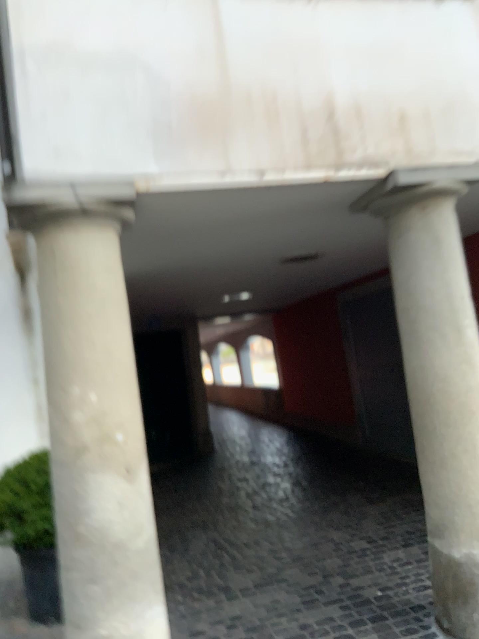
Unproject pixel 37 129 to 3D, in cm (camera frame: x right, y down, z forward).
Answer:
(-80, -73, 214)

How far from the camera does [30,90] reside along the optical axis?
2.15 metres

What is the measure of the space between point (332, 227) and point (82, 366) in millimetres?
2149

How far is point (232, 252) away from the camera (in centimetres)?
414

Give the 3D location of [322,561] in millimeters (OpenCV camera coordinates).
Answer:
(532, 1587, 3424)

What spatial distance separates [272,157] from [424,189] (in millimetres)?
760

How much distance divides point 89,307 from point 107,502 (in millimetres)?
756

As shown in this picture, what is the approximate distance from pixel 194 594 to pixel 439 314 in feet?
7.05

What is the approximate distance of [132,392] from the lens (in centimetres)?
222

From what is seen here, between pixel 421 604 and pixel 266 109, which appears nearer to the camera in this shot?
pixel 266 109

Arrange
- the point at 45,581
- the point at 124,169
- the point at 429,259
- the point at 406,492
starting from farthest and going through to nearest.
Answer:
1. the point at 406,492
2. the point at 45,581
3. the point at 429,259
4. the point at 124,169

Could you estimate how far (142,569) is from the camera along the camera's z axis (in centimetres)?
208

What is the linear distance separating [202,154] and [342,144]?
2.15 ft

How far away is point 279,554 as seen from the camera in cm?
361

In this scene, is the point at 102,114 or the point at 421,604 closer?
the point at 102,114

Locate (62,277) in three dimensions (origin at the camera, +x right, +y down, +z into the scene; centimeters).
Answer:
(-70, -14, 212)

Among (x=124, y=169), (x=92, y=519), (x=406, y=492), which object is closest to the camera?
(x=92, y=519)

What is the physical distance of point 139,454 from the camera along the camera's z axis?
2166mm

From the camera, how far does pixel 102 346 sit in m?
2.13

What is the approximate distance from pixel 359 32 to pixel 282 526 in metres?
3.36

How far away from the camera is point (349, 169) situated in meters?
2.47

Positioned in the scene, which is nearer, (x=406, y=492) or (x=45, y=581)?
(x=45, y=581)

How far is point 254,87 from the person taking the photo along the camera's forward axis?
94.2 inches
